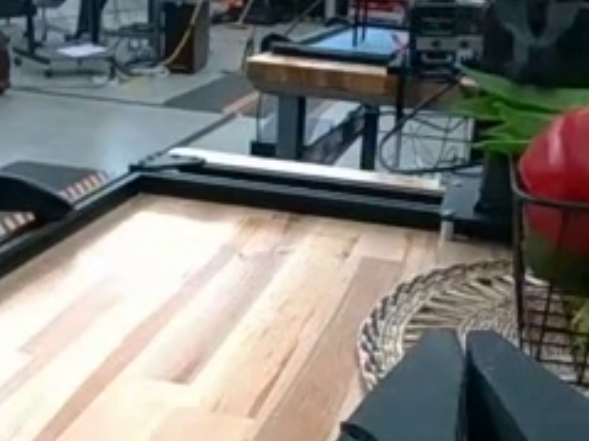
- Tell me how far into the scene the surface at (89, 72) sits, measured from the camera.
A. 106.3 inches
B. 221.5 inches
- B
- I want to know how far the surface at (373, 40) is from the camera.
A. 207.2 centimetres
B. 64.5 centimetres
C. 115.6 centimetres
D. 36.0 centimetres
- A
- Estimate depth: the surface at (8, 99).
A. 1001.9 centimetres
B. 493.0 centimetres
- B
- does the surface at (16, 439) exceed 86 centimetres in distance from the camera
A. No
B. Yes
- A
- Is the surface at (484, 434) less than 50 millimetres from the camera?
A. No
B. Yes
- A
